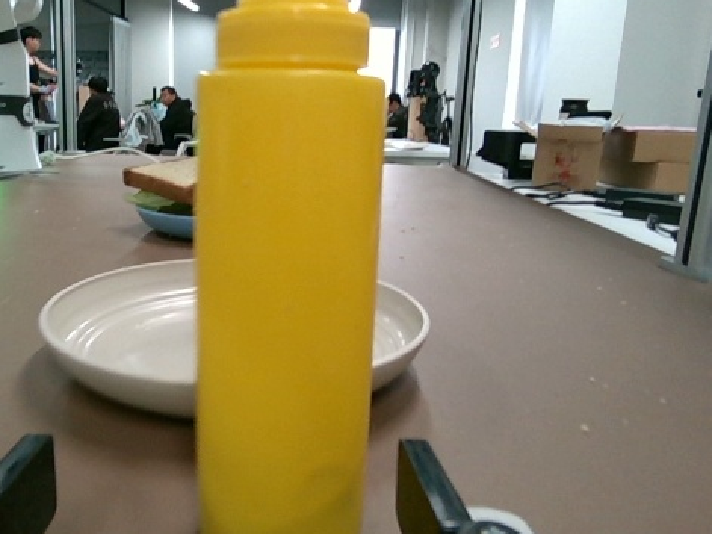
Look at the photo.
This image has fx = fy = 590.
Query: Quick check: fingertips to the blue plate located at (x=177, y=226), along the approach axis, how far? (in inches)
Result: 16.7 inches or so.
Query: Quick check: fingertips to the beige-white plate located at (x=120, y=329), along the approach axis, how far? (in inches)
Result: 6.1 inches or so.
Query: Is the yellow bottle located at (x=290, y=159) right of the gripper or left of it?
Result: Should be right.
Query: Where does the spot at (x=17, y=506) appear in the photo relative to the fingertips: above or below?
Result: The spot at (x=17, y=506) appears below the fingertips in the photo.
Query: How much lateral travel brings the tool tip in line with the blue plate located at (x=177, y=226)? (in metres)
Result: I'd say 0.077 metres left.
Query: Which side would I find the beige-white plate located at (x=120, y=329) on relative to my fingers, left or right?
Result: My answer: left.
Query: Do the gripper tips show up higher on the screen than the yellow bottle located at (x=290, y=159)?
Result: No.
